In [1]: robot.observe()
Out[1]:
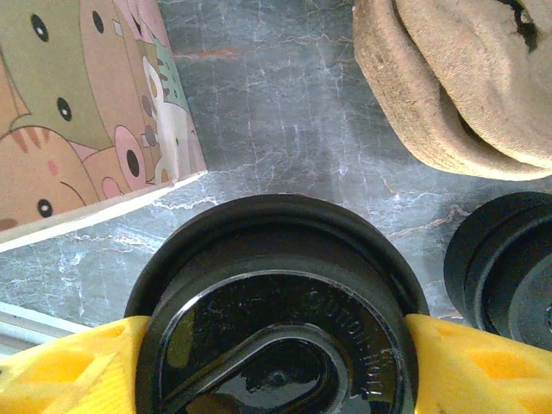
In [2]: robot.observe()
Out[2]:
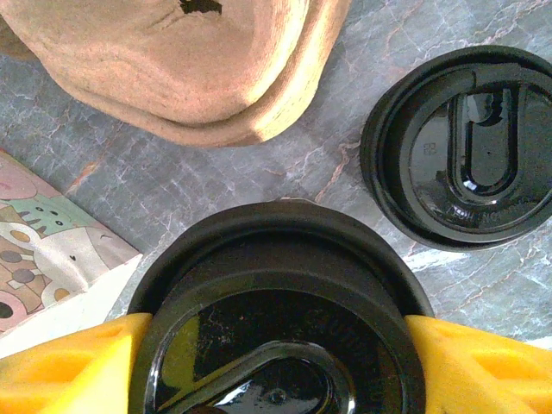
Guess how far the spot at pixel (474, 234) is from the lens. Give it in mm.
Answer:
142 mm
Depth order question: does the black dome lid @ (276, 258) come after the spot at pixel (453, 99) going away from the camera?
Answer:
No
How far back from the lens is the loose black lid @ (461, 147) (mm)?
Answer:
133 mm
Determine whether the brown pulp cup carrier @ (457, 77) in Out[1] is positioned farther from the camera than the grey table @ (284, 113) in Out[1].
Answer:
No
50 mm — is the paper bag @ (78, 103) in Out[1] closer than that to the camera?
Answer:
No
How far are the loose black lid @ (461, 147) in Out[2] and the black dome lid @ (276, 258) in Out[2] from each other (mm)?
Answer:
99 mm
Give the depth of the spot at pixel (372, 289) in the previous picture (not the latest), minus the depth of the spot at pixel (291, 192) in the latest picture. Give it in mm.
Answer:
-119 mm
